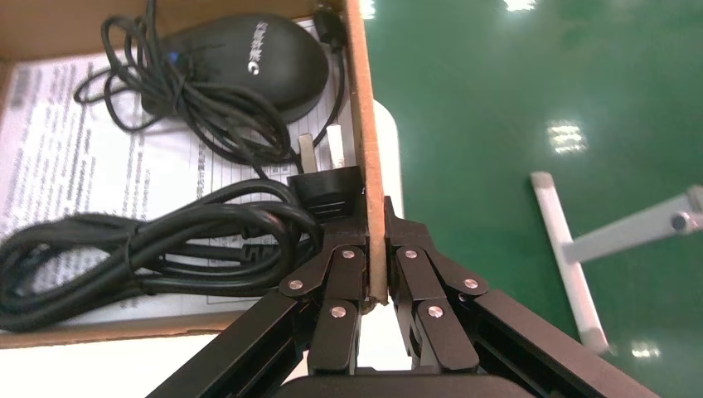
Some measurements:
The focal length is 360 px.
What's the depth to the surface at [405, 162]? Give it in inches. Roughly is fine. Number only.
50
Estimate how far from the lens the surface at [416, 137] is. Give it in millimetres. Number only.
1297
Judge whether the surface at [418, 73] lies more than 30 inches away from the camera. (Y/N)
Y.
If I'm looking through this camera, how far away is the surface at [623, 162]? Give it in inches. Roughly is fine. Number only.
51
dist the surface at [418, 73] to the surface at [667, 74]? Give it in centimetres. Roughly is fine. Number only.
100
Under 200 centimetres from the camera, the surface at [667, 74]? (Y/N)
Y.
